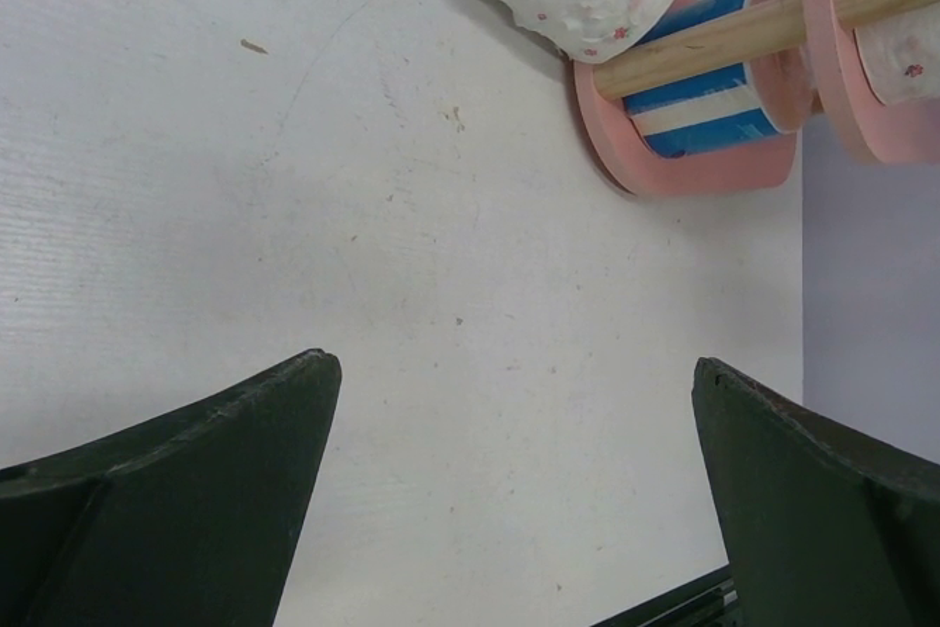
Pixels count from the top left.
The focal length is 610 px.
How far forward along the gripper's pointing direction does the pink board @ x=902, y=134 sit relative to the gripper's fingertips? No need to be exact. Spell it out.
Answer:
twenty-seven centimetres
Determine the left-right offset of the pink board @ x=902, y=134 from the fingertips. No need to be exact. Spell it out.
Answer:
twenty-six centimetres right
